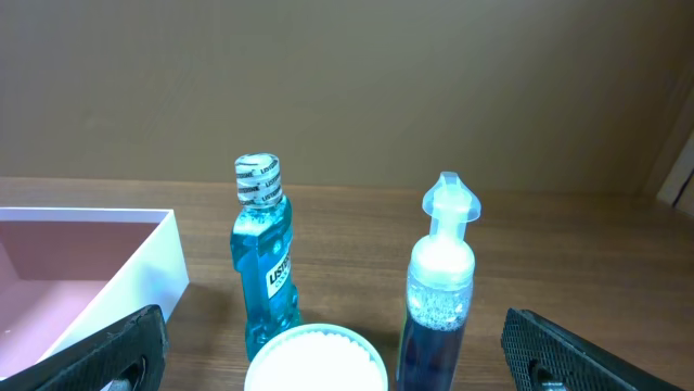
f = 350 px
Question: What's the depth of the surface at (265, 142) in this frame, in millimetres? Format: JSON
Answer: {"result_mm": 612}

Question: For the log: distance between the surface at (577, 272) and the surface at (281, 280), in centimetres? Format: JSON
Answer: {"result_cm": 36.8}

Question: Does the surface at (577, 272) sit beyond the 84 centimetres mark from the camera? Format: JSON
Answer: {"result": false}

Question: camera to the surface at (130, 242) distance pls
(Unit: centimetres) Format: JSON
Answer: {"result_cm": 36.7}

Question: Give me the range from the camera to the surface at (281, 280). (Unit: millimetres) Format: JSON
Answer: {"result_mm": 273}

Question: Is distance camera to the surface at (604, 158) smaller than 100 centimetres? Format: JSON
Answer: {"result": true}

